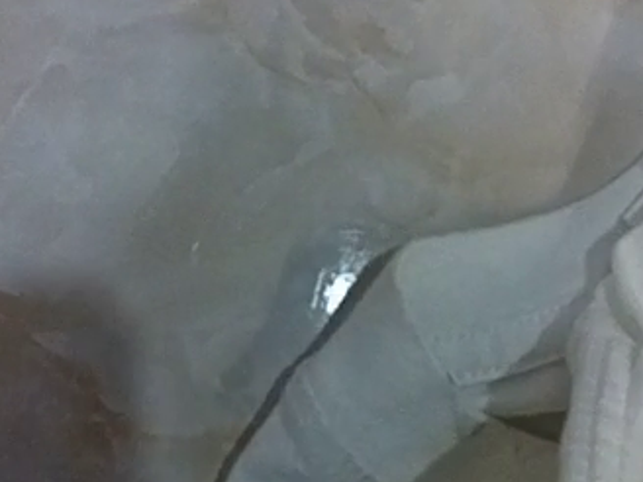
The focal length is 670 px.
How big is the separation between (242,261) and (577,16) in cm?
9.4

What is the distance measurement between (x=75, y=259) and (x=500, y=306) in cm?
7.6

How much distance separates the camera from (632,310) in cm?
11.3

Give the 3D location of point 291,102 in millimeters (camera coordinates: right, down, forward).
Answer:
(-6, -26, 125)

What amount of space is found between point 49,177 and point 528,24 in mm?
104

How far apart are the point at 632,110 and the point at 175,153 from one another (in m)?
0.10

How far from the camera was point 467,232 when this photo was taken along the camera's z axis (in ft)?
0.39

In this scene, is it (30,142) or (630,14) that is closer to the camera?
(30,142)

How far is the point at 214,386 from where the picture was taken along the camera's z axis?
114 mm

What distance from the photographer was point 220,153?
12.1 centimetres

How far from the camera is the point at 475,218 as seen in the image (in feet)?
0.41

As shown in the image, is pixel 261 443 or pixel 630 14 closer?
pixel 261 443

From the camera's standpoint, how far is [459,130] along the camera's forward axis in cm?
12.9

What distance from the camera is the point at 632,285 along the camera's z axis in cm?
11.4

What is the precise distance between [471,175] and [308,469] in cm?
6.4

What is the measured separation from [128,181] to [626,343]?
0.09 meters

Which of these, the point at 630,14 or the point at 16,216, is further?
the point at 630,14

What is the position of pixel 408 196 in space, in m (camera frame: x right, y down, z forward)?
(0.016, -0.008, 0.125)

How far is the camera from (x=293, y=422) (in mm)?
112

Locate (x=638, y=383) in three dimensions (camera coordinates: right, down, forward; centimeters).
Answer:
(5.5, 2.5, 10.5)

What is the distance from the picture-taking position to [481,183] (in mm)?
128
